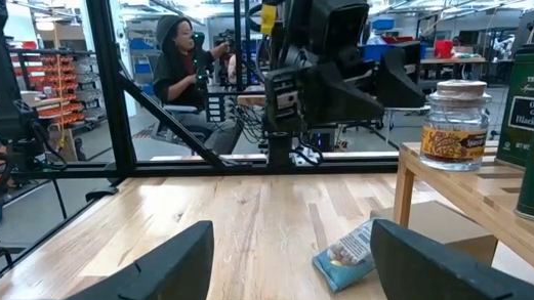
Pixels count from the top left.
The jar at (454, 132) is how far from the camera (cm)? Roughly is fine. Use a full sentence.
From the lens, the jar at (454, 132) is about 23 cm away.
